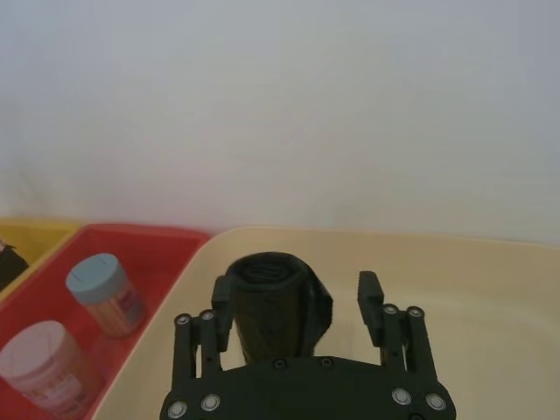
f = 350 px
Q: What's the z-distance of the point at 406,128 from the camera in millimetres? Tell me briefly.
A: 282 millimetres from the camera.
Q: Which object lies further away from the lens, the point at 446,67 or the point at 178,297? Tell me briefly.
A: That's the point at 178,297.
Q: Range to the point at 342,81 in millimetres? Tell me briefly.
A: Somewhere near 276 millimetres.
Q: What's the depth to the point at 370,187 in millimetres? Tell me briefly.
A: About 331 millimetres.
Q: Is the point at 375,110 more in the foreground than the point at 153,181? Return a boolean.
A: True
